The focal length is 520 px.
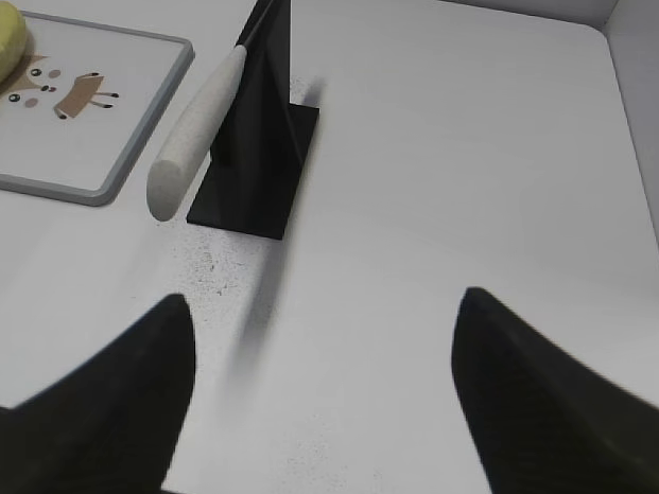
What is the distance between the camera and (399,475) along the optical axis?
0.327 metres

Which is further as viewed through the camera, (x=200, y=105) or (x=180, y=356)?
(x=200, y=105)

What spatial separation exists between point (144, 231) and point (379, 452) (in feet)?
0.785

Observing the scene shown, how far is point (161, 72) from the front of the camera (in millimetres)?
510

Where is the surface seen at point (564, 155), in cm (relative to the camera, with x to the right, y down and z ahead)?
(22.4, -8.8, 49.6)

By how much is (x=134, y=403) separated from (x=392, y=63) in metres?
0.531

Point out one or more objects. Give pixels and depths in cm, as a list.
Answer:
- black stand (258, 150): 40.0 cm

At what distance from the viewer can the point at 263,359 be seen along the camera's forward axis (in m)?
0.361

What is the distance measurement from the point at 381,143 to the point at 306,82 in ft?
0.365

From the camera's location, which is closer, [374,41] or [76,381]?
[76,381]

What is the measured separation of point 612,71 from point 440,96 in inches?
8.27

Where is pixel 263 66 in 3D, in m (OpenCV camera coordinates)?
(-0.046, -0.128, 0.364)

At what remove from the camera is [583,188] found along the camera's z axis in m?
0.473

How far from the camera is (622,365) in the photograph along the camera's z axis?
1.240ft

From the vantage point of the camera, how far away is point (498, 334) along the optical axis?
0.098 meters

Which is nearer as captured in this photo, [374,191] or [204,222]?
[204,222]

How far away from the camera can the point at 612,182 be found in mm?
480

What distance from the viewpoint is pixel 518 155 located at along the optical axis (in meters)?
0.491
